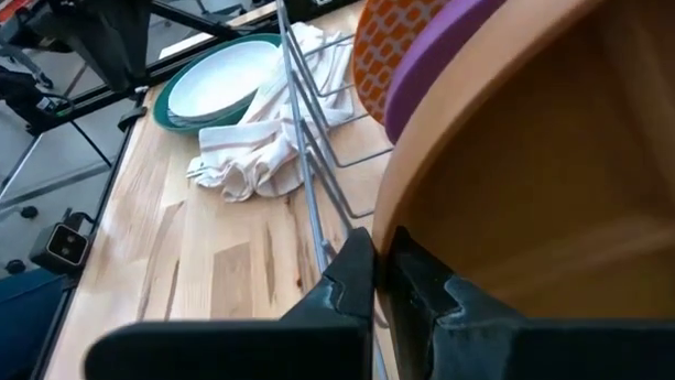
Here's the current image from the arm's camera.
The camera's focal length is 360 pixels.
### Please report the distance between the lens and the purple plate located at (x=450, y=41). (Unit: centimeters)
approx. 17 cm

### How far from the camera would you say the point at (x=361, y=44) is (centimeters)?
approx. 23 cm

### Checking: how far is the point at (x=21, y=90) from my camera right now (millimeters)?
approx. 717 mm

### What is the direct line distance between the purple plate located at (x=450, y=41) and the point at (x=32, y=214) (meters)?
approx. 2.62 m

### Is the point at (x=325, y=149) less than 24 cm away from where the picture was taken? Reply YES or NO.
NO

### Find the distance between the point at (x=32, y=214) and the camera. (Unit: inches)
approx. 81 in

